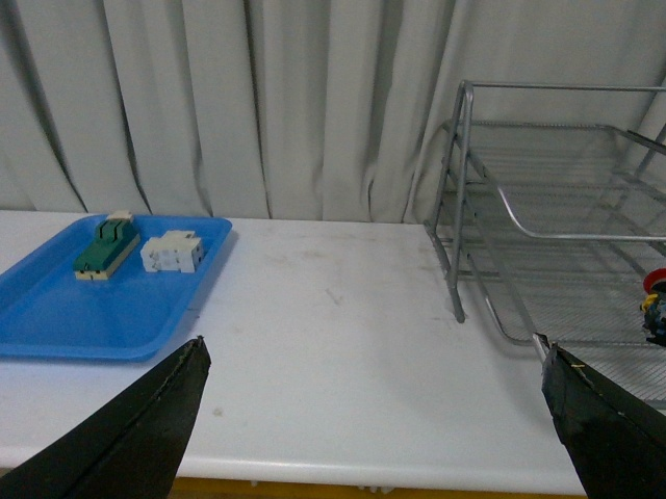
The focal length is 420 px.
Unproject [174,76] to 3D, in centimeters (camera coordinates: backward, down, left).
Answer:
(-60.0, -26.1, 23.0)

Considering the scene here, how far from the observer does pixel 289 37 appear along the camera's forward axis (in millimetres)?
574

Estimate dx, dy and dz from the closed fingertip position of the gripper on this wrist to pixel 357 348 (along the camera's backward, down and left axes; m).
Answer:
(-0.376, 0.086, -0.020)

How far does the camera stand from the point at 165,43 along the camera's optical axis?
1.886 feet

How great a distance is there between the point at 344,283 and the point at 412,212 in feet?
0.732

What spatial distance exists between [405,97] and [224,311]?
40.0cm

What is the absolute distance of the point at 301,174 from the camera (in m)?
0.697

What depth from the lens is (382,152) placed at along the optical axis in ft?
2.187

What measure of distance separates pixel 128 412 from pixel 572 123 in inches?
28.61

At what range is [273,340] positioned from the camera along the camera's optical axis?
1.599ft

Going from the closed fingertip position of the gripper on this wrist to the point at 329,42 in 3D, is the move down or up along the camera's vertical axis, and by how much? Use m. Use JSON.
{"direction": "up", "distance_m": 0.316}

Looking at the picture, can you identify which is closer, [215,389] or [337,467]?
[337,467]

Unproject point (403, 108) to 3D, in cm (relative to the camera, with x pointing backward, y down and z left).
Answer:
(-62.2, -22.1, -10.6)

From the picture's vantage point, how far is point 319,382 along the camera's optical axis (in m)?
0.433

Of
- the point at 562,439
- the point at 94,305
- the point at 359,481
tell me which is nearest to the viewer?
the point at 562,439

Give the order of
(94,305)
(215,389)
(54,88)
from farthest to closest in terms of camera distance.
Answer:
(54,88)
(94,305)
(215,389)

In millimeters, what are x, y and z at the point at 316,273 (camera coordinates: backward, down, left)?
(-609, 27, 23)

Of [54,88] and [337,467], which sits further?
[54,88]

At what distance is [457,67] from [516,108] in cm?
11.6

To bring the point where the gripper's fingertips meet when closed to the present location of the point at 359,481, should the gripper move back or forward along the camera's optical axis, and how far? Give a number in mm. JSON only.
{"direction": "forward", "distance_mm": 252}

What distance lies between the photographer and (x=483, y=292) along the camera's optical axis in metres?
0.549

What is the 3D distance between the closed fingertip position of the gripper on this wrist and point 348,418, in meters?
0.322

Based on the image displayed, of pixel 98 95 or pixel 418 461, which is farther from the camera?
pixel 98 95

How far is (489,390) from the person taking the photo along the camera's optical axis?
427mm

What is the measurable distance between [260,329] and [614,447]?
17.81 inches

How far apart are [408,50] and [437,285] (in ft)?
1.084

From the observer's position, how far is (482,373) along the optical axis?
0.446m
